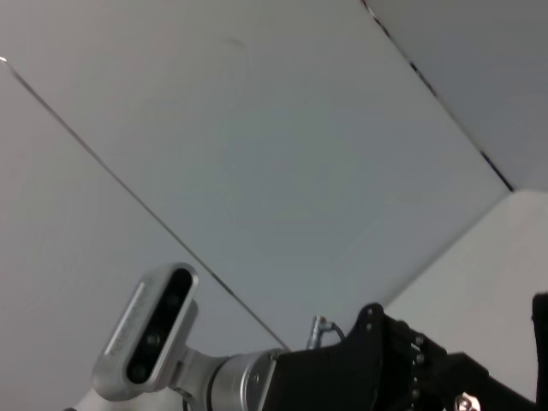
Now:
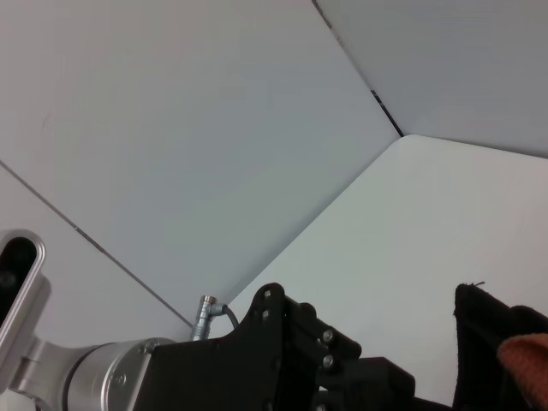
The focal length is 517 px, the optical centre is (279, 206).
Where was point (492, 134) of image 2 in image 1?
out of view
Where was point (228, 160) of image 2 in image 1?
[340, 213]
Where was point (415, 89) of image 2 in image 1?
[523, 145]
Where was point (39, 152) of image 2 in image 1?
[184, 205]
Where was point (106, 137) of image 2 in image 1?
[237, 193]
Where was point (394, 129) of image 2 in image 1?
[504, 185]
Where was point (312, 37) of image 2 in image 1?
[419, 102]
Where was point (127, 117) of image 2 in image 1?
[254, 176]
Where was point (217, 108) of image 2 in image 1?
[332, 167]
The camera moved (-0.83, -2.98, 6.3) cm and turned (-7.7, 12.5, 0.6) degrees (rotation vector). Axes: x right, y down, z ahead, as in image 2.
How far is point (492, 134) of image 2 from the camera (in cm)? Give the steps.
Same point in image 1: out of view, so can't triangulate
Depth ≈ 60.1 cm
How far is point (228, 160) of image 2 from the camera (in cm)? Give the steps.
Same point in image 1: (340, 213)
Lens distortion: small
Without the rotation = (340, 213) rotated by (7.7, -12.5, -0.6) degrees = (226, 143)
Disparity in y = 143 − 160 = -17 px
Pixels from centre = 143 − 206 = -63 px
Depth = (focal length × move down − pixels from centre × move ahead) / disparity = (517 × (-2.98) − (-63) × 6.3) / (-17) = (-1540.66 − (-396.9)) / (-17) = -1143.76 / (-17) = 67.3 cm
